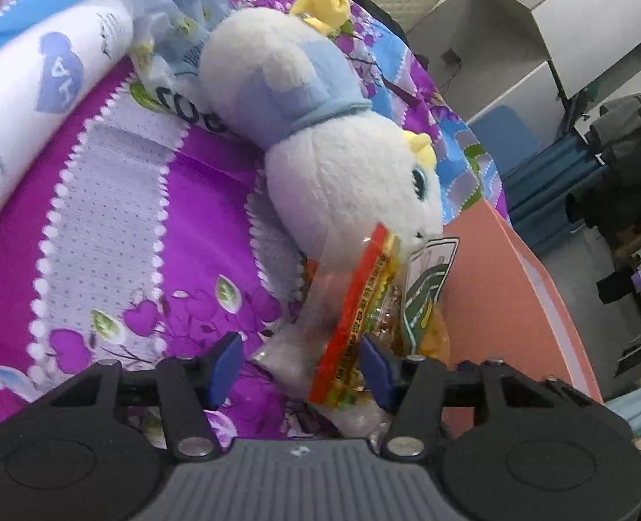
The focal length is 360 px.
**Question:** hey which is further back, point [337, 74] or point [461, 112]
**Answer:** point [461, 112]

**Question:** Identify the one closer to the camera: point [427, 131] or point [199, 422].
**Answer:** point [199, 422]

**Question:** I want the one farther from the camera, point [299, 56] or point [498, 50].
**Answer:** point [498, 50]

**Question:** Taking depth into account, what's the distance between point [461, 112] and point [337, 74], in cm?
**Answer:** 188.0

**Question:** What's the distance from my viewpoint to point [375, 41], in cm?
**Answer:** 47.3

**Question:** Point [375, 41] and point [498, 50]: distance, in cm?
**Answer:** 171.4

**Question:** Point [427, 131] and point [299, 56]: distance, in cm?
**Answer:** 41.3

